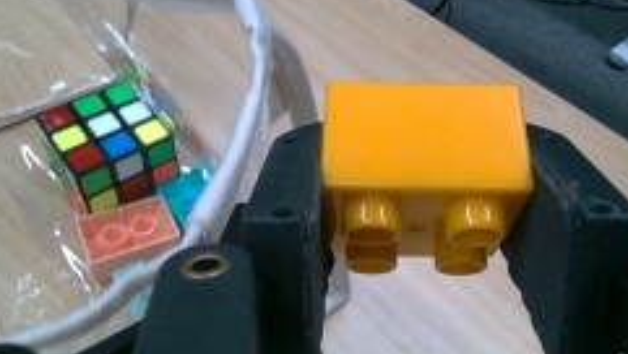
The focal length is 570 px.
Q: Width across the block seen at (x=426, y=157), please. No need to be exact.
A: 3 cm.
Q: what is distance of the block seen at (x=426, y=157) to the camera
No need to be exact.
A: 8 cm.
